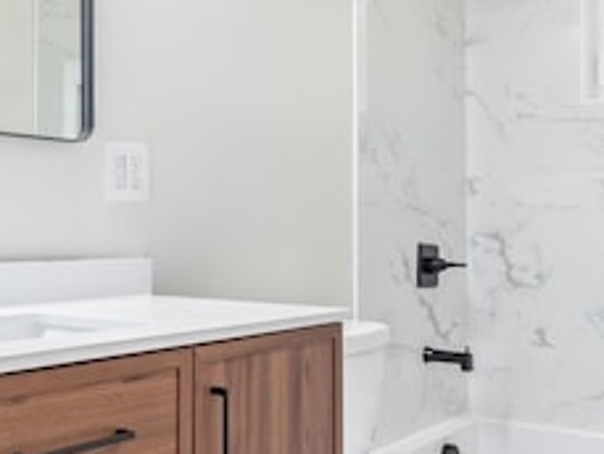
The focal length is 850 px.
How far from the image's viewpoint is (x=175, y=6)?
1813 mm

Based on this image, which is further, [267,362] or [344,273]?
[344,273]

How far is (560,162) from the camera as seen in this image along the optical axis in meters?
2.91

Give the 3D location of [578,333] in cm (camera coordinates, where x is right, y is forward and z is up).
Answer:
(87, 287, -34)

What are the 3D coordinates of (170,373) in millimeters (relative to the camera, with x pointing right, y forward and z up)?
(-169, 1073, -185)

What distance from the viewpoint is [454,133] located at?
3.01 metres

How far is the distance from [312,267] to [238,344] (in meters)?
1.06

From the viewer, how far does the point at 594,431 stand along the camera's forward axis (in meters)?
2.83

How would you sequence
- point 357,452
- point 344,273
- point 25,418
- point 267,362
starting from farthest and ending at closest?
point 344,273, point 357,452, point 267,362, point 25,418

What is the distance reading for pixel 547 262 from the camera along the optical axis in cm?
294

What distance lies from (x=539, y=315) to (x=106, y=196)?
1777mm

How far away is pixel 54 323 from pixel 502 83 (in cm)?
212

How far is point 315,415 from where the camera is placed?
1.36m

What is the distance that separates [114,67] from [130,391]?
2.77ft

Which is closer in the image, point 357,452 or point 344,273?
point 357,452

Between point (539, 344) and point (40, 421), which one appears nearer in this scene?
point (40, 421)

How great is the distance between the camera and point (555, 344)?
9.56 ft

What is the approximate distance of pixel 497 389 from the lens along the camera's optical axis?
119 inches

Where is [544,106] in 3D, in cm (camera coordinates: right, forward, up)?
(79, 295, 40)

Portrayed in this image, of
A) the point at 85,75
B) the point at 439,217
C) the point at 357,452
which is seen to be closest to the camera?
the point at 85,75

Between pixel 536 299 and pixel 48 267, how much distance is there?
1918 millimetres

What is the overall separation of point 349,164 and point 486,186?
818mm

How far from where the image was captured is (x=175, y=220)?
5.92ft
